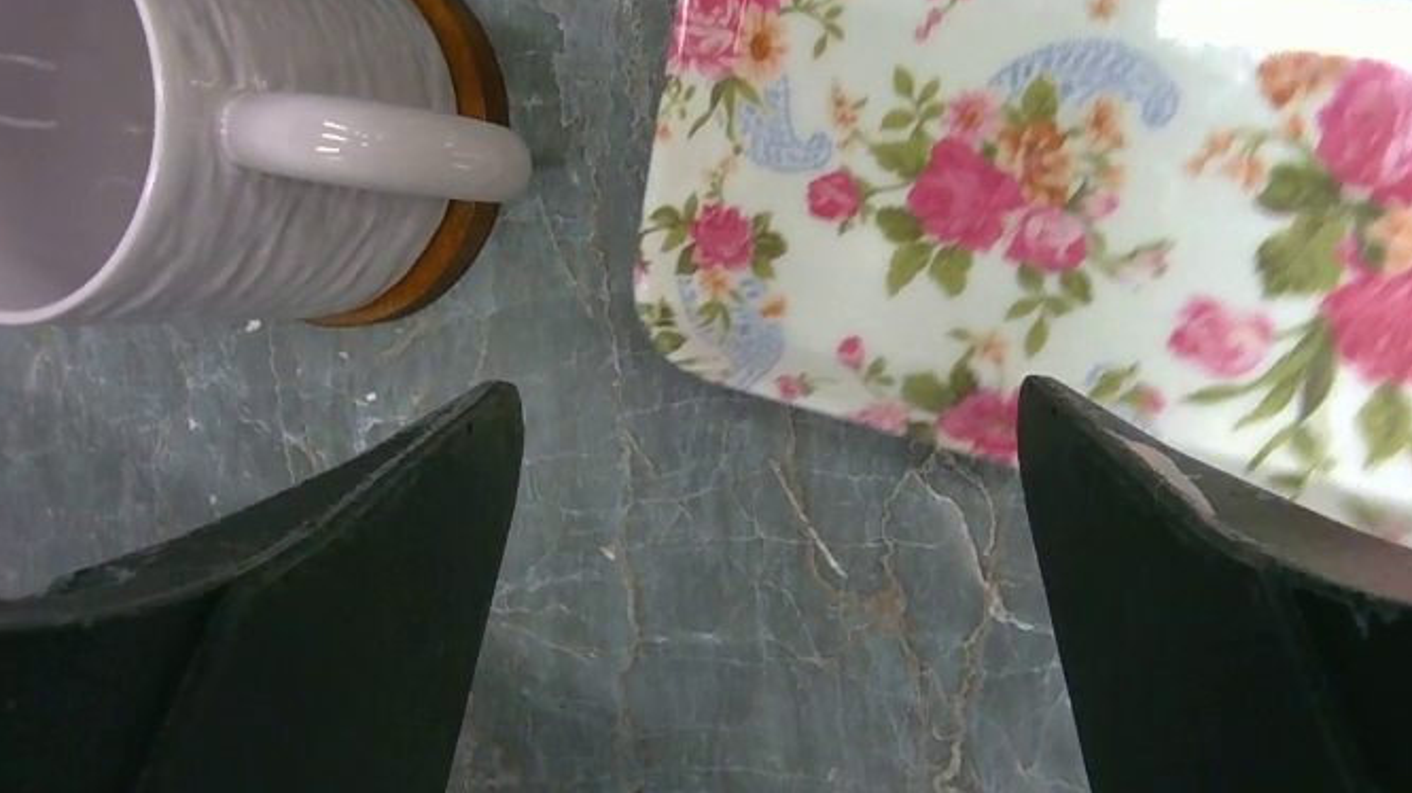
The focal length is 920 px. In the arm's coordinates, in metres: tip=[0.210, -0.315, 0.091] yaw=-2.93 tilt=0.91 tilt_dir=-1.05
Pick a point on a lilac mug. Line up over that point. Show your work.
Lilac mug: at (79, 94)
Where the gripper would land: (884, 354)
Error right in the image ≈ -0.186 m
Error up in the image ≈ 0.064 m
Image right, in the arm's axes = (cos(yaw), sin(yaw)) = (cos(-2.93), sin(-2.93)) = (-0.978, -0.210)
Image up, in the arm's axes = (-sin(yaw), cos(yaw)) = (0.210, -0.978)
Move = error right * image right + error up * image up = -0.186 * (-0.978, -0.210) + 0.064 * (0.210, -0.978) = (0.195, -0.024) m
Goal = tip + move = (0.210, -0.315) + (0.195, -0.024) = (0.405, -0.339) m
Distance to move = sqrt(0.195^2 + (-0.024)^2) = 0.196 m
Lined up before moving (within 0.02 m)? 0.196 >= 0.02, so no
